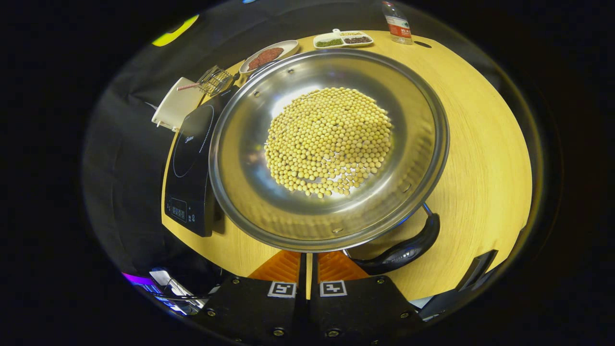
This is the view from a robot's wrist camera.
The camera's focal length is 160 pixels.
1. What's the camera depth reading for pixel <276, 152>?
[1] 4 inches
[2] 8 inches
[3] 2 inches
[2] 8 inches
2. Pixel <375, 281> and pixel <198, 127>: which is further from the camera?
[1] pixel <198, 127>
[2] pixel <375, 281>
[1] pixel <198, 127>
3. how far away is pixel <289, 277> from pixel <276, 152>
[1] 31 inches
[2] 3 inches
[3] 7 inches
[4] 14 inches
[3] 7 inches
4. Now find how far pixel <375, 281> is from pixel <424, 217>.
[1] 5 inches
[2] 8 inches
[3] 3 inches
[1] 5 inches
